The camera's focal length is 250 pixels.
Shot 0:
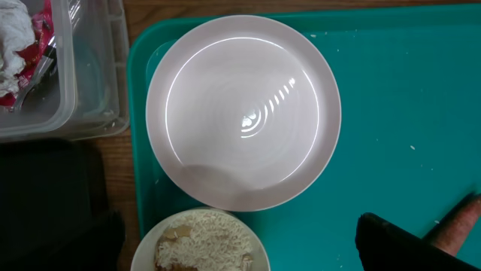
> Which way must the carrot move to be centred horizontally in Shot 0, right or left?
Left.
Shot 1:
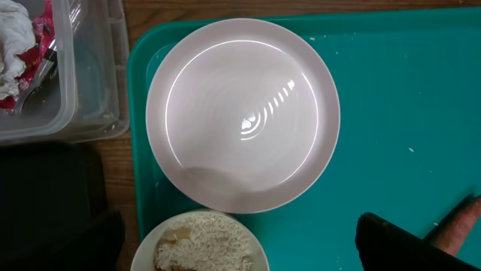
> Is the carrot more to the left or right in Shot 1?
Right.
